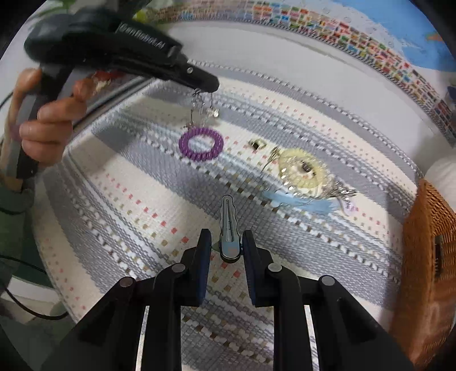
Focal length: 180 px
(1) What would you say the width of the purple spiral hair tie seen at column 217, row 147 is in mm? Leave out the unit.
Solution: 54
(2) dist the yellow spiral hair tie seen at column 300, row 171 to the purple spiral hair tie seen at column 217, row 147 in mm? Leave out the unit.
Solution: 96
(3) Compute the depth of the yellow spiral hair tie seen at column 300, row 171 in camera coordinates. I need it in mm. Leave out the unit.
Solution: 172
